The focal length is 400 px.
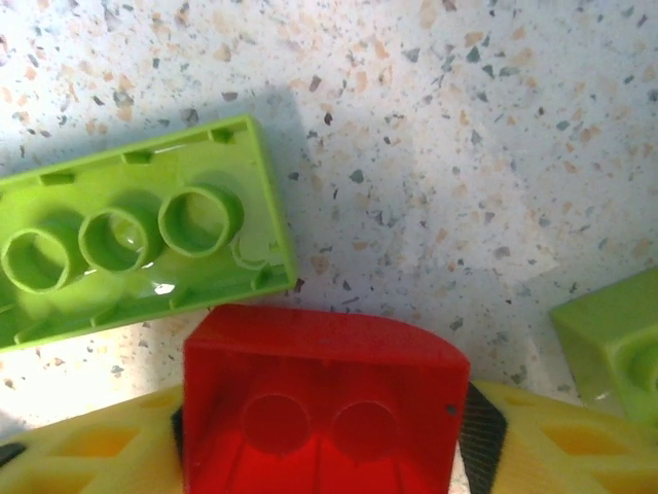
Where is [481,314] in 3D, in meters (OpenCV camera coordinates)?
(0.033, 0.014, 0.088)

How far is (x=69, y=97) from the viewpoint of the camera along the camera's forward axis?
8.1 cm

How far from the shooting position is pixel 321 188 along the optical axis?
83mm

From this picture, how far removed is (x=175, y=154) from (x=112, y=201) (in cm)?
1.6

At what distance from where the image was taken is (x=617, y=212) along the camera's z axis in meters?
0.08

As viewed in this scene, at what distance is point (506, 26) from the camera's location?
0.249 ft

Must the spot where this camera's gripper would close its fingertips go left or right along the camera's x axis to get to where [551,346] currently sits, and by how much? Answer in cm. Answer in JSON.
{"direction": "right", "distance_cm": 4.8}

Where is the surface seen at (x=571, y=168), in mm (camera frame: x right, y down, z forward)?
(49, -17, 81)

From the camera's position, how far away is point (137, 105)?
81mm

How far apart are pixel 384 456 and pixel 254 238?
4.6 cm

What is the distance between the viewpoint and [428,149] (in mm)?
81

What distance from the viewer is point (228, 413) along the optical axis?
70 mm

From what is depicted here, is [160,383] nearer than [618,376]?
No

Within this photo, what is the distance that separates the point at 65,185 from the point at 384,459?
0.08m

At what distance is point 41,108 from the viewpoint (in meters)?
0.08

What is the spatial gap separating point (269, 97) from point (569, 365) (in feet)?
0.28

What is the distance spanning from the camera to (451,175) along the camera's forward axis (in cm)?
8.2

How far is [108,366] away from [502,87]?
0.10m

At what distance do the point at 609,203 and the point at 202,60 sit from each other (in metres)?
0.09

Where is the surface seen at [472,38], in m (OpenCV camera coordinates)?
(0.027, -0.041, 0.077)

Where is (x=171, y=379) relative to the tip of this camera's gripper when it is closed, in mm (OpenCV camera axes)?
(-39, -5, 0)

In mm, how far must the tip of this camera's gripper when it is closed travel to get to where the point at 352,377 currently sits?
27
